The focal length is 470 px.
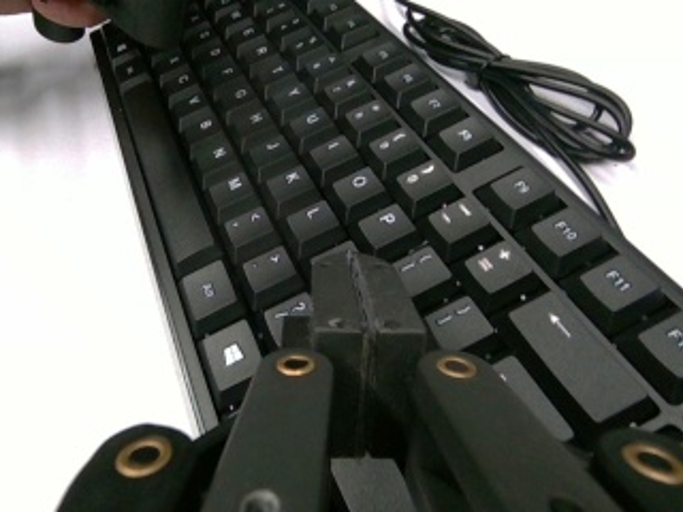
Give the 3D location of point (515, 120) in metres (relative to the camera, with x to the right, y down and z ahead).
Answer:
(0.068, -0.053, 0.188)

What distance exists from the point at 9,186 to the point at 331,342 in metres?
0.215

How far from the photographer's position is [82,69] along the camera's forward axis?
254 mm

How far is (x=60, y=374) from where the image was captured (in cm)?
15.0

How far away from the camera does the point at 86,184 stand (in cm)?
20.1

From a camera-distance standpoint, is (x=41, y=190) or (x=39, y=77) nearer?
(x=41, y=190)

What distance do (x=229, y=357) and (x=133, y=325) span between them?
2.01 inches

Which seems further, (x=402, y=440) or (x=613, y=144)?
(x=613, y=144)

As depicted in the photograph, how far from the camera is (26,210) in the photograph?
19.7cm

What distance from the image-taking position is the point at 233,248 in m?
0.149

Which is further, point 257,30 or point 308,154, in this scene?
point 257,30

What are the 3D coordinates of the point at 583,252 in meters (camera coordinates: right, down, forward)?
(0.066, -0.001, 0.132)

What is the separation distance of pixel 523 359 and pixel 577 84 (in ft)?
0.390

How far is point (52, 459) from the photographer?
0.134m

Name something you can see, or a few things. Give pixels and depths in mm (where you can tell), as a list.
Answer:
- keys [331,137]: 173 mm
- cable [523,90]

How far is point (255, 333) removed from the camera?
0.438 ft

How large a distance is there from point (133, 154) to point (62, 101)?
0.092m

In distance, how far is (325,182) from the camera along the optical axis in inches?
6.37
